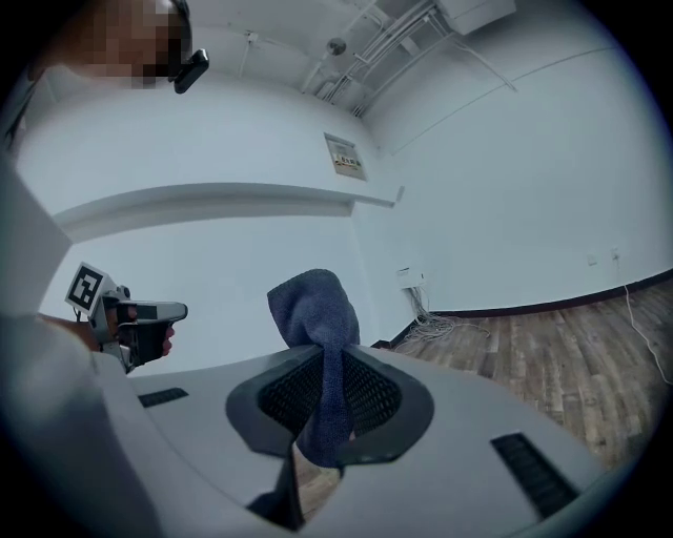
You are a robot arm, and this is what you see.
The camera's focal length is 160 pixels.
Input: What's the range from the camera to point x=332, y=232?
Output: In this image, the depth of point x=332, y=232 is roughly 1.38 m.
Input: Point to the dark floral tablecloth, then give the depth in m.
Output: I can't spot any dark floral tablecloth.
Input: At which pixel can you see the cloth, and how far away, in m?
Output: x=315, y=314, 0.10 m
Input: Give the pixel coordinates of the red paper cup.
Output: The camera can't see the red paper cup from here.
